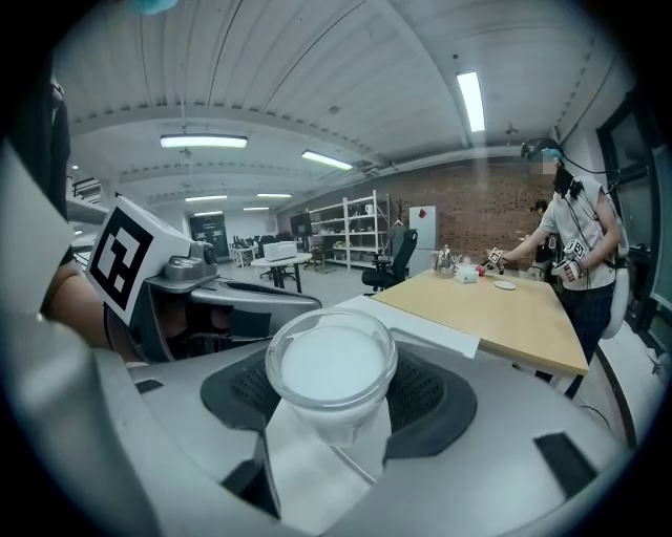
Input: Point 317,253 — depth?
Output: 465 cm
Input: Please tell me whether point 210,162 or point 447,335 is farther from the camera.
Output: Point 210,162
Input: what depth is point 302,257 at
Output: 245 cm
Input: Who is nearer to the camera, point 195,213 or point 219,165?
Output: Point 219,165
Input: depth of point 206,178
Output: 311 cm
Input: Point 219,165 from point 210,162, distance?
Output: 27 cm
